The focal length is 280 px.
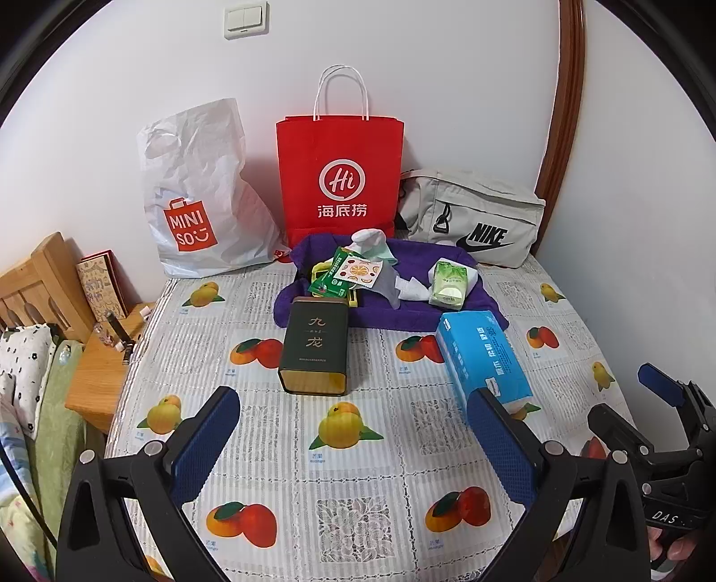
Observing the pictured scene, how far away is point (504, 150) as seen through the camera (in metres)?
0.555

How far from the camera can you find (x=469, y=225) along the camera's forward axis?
1.670ft

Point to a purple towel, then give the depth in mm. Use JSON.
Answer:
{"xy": [416, 314], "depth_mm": 404}

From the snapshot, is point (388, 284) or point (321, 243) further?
point (321, 243)

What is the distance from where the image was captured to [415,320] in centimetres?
41.0

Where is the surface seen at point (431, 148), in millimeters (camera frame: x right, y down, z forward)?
(185, -382, 548)

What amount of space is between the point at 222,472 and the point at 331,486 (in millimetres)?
131

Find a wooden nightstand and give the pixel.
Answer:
(96,376)

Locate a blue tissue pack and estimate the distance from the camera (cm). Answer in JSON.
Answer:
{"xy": [483, 358], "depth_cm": 32.1}

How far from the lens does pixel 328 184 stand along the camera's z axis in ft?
1.543

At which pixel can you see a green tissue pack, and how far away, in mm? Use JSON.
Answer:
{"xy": [450, 284], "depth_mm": 414}

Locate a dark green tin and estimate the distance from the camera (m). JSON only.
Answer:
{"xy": [316, 347], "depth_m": 0.322}

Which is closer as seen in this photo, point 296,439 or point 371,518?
point 371,518

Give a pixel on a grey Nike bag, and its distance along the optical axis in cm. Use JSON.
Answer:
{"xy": [475, 215], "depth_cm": 50.1}

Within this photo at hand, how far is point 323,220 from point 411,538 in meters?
0.540

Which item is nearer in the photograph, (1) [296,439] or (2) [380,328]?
(1) [296,439]

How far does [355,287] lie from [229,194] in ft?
0.825

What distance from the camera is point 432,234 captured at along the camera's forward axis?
0.540m

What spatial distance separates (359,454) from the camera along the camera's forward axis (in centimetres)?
28.9

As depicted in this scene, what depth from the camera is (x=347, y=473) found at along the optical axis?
272 mm

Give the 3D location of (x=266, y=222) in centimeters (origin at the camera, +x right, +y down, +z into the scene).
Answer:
(-16.7, -16.9, 49.2)

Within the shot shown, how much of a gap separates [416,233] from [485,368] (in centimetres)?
35.6

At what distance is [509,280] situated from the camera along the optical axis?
0.536 meters
